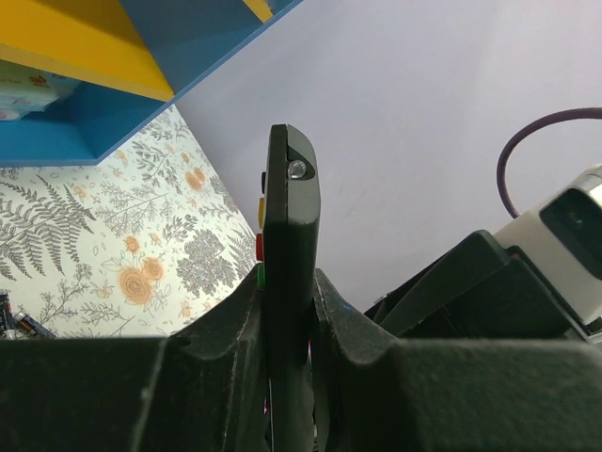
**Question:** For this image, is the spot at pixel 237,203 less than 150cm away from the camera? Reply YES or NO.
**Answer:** YES.

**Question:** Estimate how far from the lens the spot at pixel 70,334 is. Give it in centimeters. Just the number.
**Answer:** 31.6

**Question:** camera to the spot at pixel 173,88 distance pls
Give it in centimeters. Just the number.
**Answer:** 40.1

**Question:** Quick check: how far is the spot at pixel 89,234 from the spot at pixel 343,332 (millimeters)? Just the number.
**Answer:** 385

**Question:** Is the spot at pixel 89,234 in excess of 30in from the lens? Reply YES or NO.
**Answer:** NO.

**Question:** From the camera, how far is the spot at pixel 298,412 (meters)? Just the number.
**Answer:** 0.113

